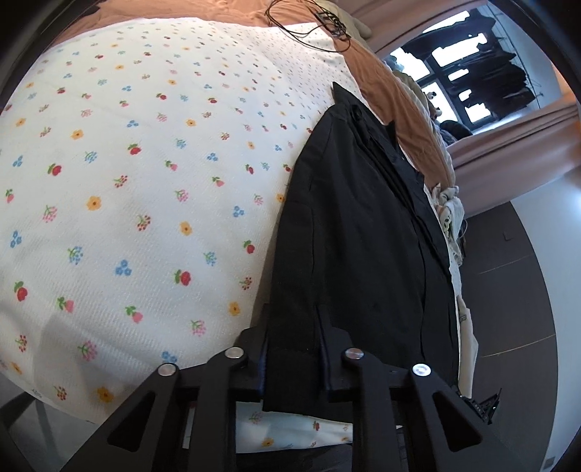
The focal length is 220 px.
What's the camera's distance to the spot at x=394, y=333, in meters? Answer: roughly 0.18m
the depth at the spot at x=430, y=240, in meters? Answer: roughly 0.44m
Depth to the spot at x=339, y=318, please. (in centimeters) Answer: roughly 14cm
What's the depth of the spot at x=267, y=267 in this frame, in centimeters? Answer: roughly 13cm
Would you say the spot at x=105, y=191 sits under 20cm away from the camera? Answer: yes
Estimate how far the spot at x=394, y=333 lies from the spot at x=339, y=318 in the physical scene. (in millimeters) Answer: roughly 79mm
